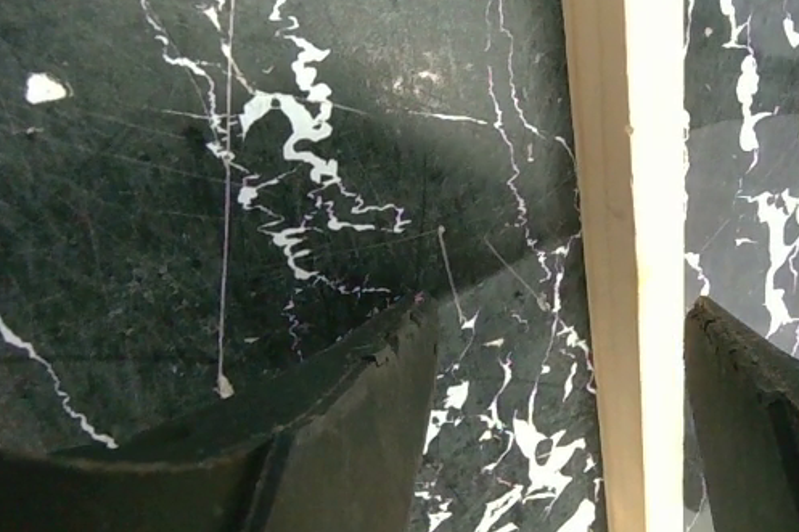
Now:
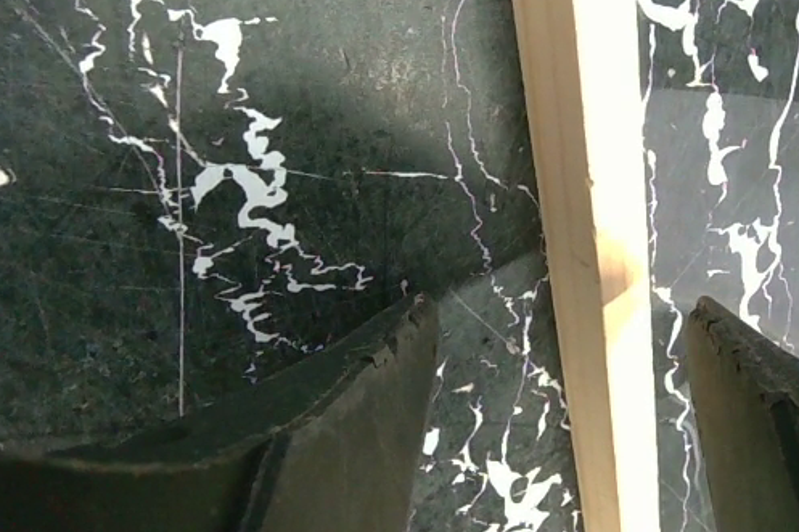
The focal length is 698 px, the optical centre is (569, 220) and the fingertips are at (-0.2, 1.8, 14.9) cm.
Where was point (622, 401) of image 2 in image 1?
[651, 360]
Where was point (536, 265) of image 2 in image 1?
[569, 220]
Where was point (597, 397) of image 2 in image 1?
[625, 357]
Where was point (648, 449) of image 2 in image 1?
[675, 416]
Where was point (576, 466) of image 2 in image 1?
[600, 432]
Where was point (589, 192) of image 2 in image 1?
[628, 139]
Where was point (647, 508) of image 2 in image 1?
[670, 478]
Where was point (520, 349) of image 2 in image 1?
[550, 306]
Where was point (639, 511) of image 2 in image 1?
[661, 482]
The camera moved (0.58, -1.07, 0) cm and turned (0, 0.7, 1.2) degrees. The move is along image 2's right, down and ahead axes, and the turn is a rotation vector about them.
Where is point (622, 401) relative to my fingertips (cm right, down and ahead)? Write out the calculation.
In image 1: (651, 360)
Lens distortion: small
Corrected for the turn = (651, 360) rotated by (0, -0.7, -1.2) degrees = (645, 358)
Shift in y = 358 - 401 = -43 px
Pixels from centre = 358 - 220 = 138 px
Depth = (focal length * move down - pixels from centre * move ahead) / shift = (698 * (-1.07) - 138 * 0) / (-43) = (-746.86 - 0) / (-43) = -746.86 / (-43) = 17.4 cm
Right of the camera = (x - centre x) * depth / focal length = (622 - 569) * 17.4 / 698 = 1.3 cm
Down from the camera = (y - centre y) * depth / focal length = (401 - 220) * 17.4 / 698 = 4.5 cm
From the fingertips = (right, down, depth) - fingertips = (1.3, 4.5, 17.4) - (-0.2, 1.8, 14.9) = (1.5, 2.7, 2.5) cm
Would the fingertips close on that exact spot? no
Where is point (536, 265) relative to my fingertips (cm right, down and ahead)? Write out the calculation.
In image 1: (569, 220)
Lens distortion: small
Corrected for the turn = (569, 220) rotated by (0, -0.7, -1.2) degrees = (560, 220)
Shift in y = 220 - 265 = -45 px
Pixels from centre = 220 - 220 = 0 px
Depth = (focal length * move down - pixels from centre * move ahead) / shift = (698 * (-1.07) - 0 * 0) / (-45) = (-746.86 - 0) / (-45) = -746.86 / (-45) = 16.6 cm
Right of the camera = (x - centre x) * depth / focal length = (536 - 569) * 16.6 / 698 = -0.8 cm
Down from the camera = (y - centre y) * depth / focal length = (265 - 220) * 16.6 / 698 = 1.1 cm
From the fingertips = (right, down, depth) - fingertips = (-0.8, 1.1, 16.6) - (-0.2, 1.8, 14.9) = (-0.6, -0.7, 1.7) cm
Would the fingertips close on that exact spot? no
